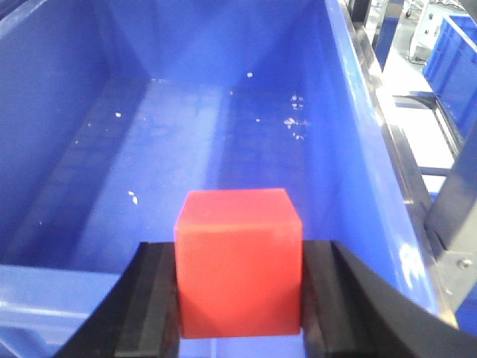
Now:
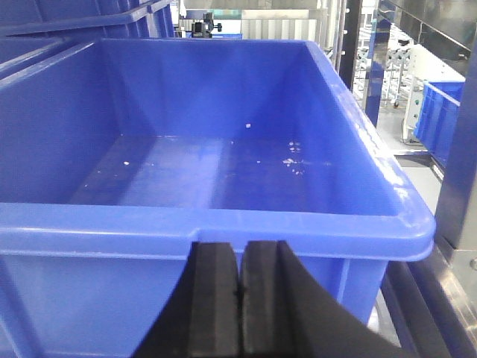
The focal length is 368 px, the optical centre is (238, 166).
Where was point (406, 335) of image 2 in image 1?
hidden
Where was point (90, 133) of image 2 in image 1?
[78, 82]
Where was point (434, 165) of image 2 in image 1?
[438, 109]
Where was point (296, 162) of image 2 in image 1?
[297, 124]
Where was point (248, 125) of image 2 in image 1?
[250, 74]
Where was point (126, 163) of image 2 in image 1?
[118, 115]
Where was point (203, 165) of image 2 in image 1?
[199, 121]
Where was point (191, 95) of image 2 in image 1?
[189, 37]
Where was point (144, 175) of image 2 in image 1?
[137, 132]
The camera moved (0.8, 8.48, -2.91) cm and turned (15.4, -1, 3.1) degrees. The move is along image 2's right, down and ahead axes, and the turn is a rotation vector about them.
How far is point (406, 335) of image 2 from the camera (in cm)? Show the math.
Same point in image 1: hidden, so can't triangulate
Estimated depth ≈ 36.7 cm
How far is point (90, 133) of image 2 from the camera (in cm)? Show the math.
Same point in image 1: (78, 82)
Lens distortion: small
Corrected for the turn = (78, 82) rotated by (-15.4, 1, -3.1) degrees = (87, 191)
Parallax in y = 191 - 133 = 58 px
Pixels from centre = 191 - 166 = 25 px
Depth = (focal length · move down - pixels from centre · move ahead) / parallax = (368 · 8.48 - 25 · (-2.91)) / 58 = (3120.64 - (-72.75)) / 58 = 3193.39 / 58 = 55.1 cm
